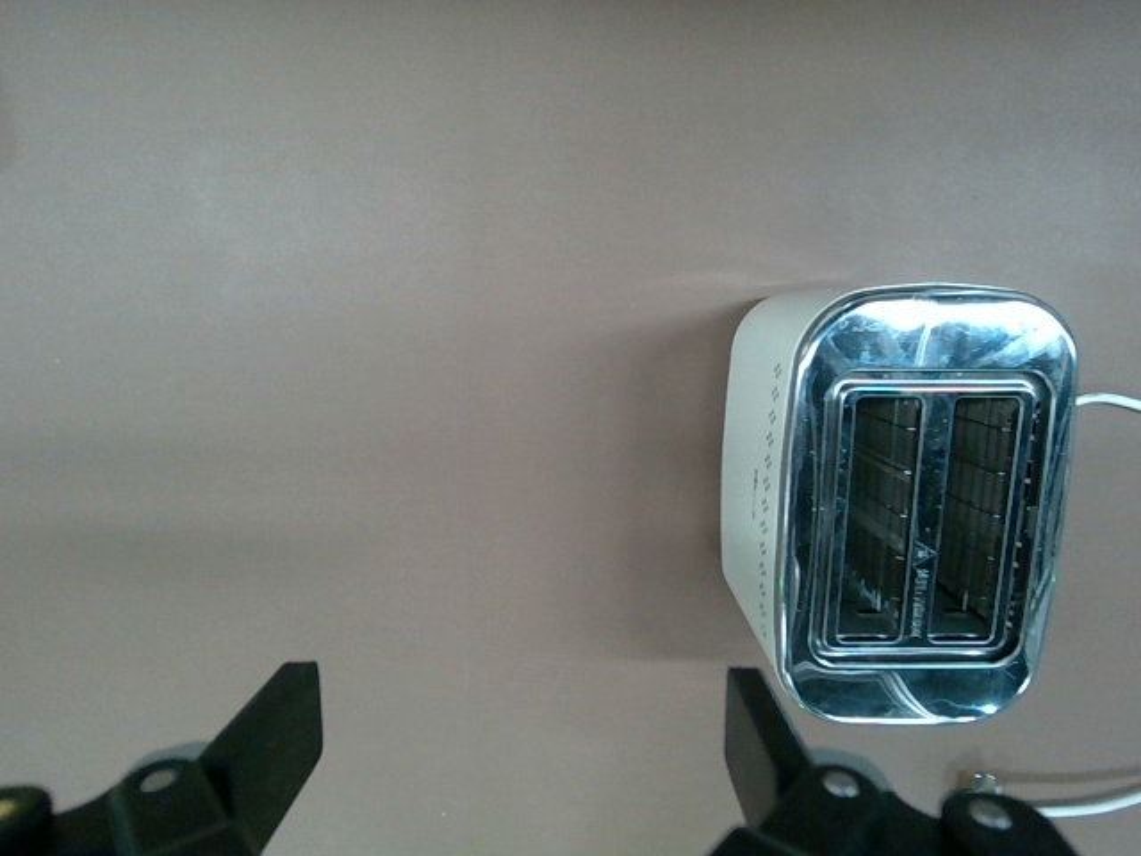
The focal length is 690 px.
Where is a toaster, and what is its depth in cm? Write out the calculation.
Position in the image: (901, 414)
Edge pixels: (880, 721), (907, 285)
Size in the image = sqrt((907 - 880)**2 + (721 - 285)**2) = 437 px
True size ~ 24.1 cm
Depth = focal length * true size / size in the image = 690 * 24.1 / 437 = 38.1 cm
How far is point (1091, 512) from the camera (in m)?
0.551
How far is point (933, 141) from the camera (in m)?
0.503
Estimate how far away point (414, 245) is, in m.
0.517
